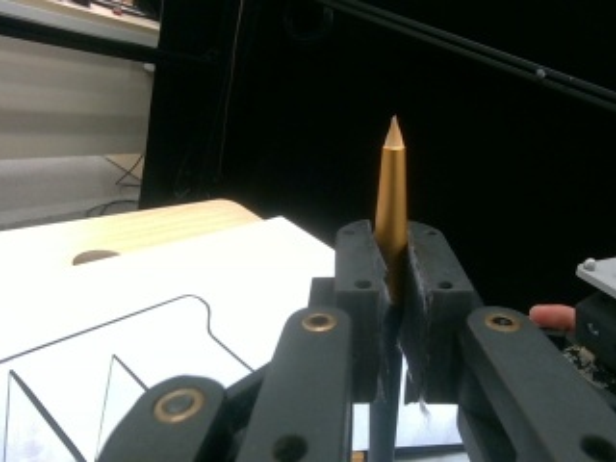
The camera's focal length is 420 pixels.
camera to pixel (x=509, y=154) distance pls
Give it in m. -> 1.004 m
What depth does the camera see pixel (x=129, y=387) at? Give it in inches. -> 8.1 in
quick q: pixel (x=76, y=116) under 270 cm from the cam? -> yes
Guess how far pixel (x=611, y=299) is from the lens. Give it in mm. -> 207 mm
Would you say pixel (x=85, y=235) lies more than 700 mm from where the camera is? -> no
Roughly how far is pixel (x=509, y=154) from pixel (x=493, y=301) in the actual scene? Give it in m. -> 0.391 m
